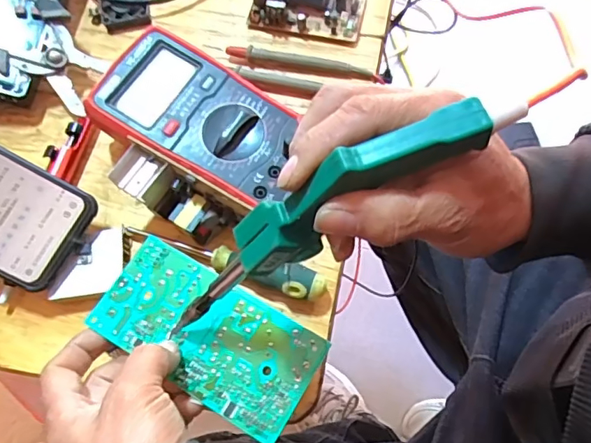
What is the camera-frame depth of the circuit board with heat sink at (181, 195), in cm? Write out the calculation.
Edge pixels: (122, 154), (229, 227)
True size across the line of sight ≈ 9.3 cm
Apparent size = √((229 − 122)² + (227 − 154)²) = 130 px
Focal length ≈ 510 px
Distance from the camera = focal length × true size ÷ apparent size = 510 × 9.3 ÷ 130 = 36.5 cm
